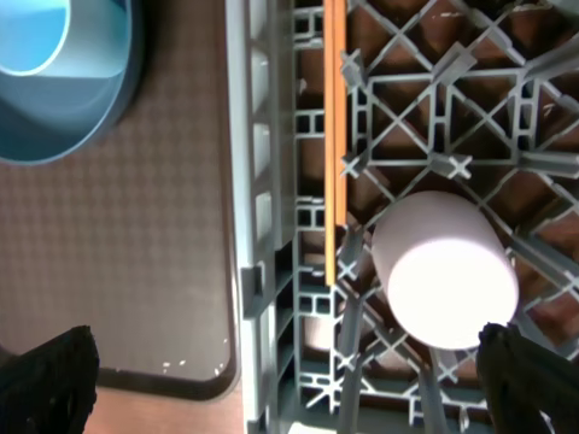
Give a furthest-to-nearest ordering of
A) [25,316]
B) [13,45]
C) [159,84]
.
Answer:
[25,316], [159,84], [13,45]

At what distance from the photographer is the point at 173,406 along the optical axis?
366mm

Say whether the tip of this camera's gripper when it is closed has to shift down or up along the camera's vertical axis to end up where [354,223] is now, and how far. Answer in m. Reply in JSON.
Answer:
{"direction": "up", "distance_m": 0.030}

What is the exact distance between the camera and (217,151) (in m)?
0.305

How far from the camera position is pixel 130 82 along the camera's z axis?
27.7 cm

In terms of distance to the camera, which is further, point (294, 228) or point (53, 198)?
point (53, 198)

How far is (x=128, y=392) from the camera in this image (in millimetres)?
359

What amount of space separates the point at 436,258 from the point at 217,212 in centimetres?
18.4

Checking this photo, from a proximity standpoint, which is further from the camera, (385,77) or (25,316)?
(25,316)

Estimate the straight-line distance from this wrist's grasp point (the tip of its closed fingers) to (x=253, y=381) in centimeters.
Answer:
14.4

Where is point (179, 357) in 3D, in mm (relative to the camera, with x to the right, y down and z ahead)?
(-100, 127, 350)

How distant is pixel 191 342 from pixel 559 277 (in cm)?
27.8

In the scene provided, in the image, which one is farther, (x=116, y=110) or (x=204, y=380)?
(x=204, y=380)

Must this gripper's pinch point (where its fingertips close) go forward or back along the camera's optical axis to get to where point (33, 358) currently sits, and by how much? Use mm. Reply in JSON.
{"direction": "back", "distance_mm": 22}

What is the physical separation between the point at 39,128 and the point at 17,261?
5.39 inches

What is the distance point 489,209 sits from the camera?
253 millimetres

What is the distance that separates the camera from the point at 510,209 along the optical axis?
10.28 inches

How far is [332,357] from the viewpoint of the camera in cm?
30.5

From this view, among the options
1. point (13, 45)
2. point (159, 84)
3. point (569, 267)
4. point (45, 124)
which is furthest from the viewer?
point (45, 124)

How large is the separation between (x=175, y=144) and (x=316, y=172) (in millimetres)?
117

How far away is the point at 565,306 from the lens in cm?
26.8

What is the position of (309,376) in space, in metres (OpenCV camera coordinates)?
(0.016, 0.127, 0.312)

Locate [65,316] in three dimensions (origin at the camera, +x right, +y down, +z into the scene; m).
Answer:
(-0.217, 0.097, 0.372)

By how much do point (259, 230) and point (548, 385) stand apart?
16.4cm

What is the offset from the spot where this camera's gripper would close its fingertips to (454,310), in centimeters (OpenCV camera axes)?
(7.9, 0.9, 8.7)

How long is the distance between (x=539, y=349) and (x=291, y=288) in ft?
0.754

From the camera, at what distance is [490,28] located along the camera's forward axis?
0.230m
